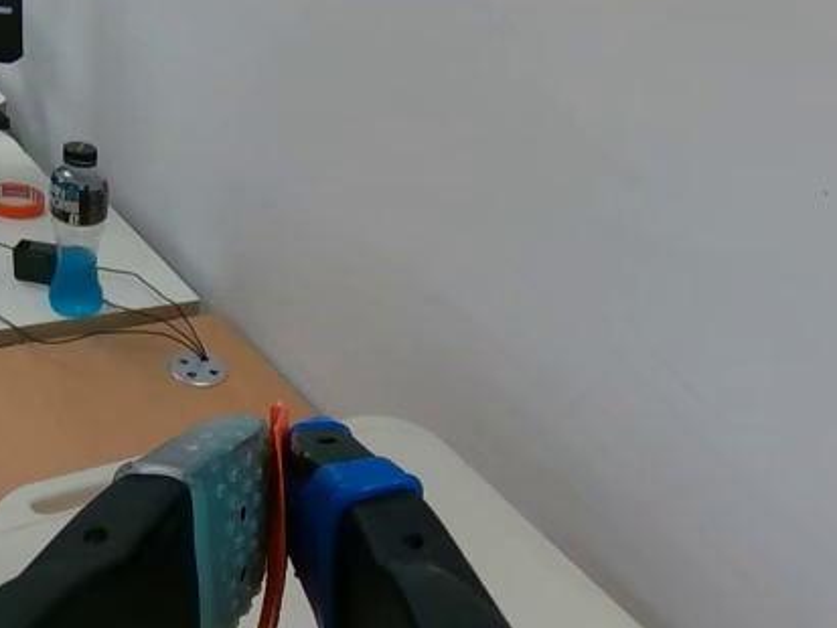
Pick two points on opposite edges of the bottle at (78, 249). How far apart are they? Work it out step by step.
Actual size: about 22.4 cm
Endpoints: (77, 317), (80, 143)
Apparent size = sqrt((80 - 77)^2 + (317 - 143)^2) = 174 px
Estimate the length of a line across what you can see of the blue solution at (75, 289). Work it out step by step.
Actual size: about 8.9 cm
Endpoints: (75, 248), (75, 317)
Apparent size = 317 - 248 = 69 px
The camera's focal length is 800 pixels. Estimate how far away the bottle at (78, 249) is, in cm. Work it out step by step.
Distance = focal length * actual size / apparent size = 800 * 22.4 / 174 = 103.0 cm
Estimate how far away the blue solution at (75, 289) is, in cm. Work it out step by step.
Distance = focal length * actual size / apparent size = 800 * 8.9 / 69 = 103.2 cm
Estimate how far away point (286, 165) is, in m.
0.94
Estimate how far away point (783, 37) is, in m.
0.51
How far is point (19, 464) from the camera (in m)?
0.83
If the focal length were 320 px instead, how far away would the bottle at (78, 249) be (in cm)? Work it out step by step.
Distance = focal length * actual size / apparent size = 320 * 22.4 / 174 = 41.2 cm
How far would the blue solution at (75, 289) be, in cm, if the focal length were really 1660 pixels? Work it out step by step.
Distance = focal length * actual size / apparent size = 1660 * 8.9 / 69 = 214.1 cm
